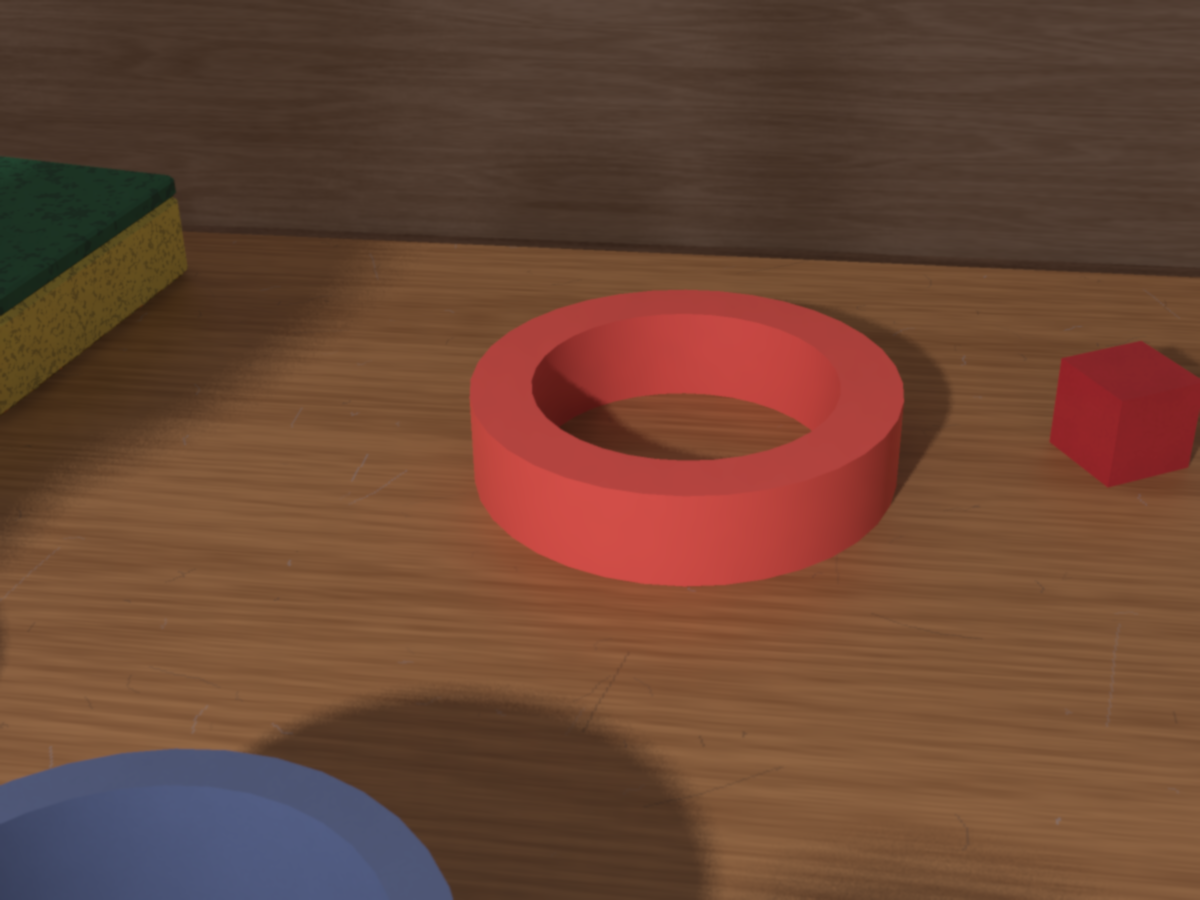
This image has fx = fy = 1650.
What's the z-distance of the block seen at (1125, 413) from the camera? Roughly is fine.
Around 396 millimeters.
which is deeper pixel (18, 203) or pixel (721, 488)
Pixel (18, 203), it's more distant.
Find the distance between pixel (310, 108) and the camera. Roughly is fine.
I'd estimate 2793 millimeters.
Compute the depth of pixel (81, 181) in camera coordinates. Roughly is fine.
505 millimeters.
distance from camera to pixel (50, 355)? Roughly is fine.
460 millimeters, roughly.
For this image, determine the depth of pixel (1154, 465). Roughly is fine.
I'd say 409 millimeters.
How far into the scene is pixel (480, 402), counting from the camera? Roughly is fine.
Its depth is about 398 millimeters.
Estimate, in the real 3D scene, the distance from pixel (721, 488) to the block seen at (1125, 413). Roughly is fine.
106 millimeters or so.
